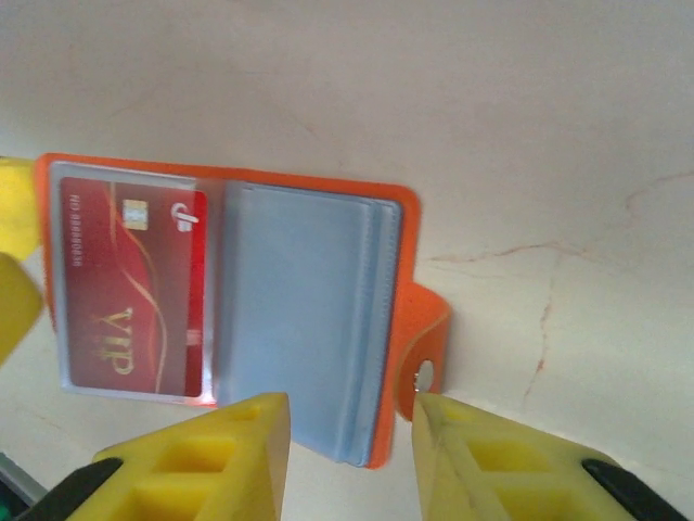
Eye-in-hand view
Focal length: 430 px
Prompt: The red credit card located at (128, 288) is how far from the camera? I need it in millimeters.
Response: Around 163 millimeters.

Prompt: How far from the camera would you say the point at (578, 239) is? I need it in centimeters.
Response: Around 11.5 centimeters.

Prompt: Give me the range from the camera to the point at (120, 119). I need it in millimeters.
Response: Looks like 199 millimeters.

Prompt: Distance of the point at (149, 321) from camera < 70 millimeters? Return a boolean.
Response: False

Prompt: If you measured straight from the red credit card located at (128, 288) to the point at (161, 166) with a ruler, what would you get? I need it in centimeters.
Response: They're about 5.9 centimeters apart.

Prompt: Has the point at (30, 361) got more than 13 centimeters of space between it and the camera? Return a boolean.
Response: True

